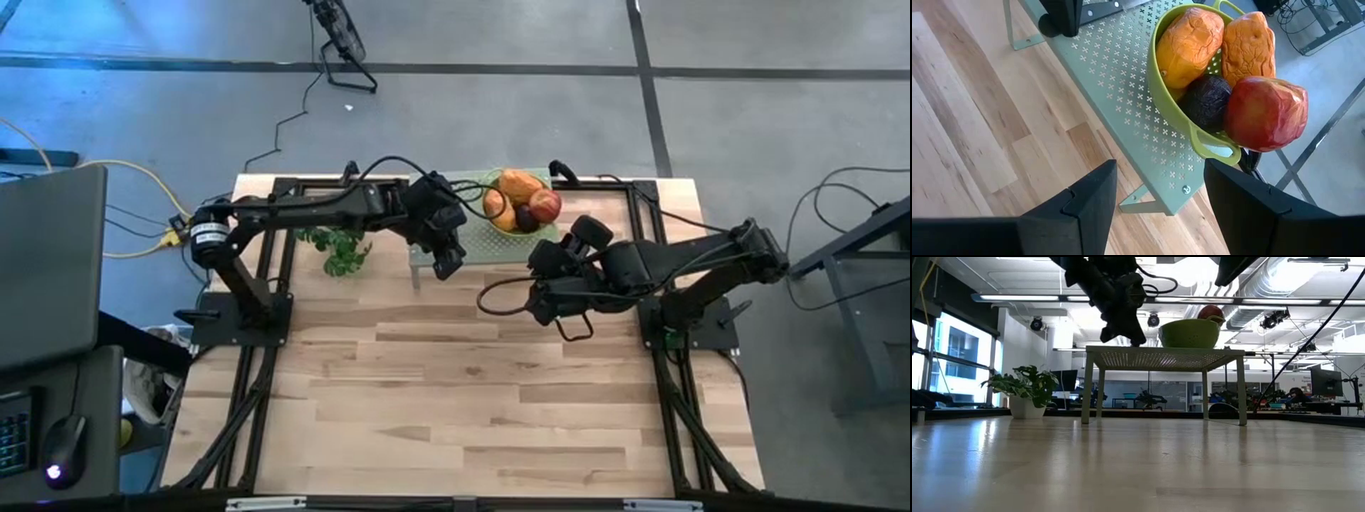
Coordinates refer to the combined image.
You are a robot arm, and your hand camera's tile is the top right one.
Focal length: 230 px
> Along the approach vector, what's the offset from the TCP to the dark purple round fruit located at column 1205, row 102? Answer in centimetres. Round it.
11 cm
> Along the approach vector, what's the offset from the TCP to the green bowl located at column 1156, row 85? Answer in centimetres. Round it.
10 cm
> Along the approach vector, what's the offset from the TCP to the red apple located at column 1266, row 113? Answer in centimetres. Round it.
6 cm
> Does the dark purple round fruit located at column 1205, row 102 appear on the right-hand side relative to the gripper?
yes
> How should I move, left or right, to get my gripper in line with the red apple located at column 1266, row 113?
right
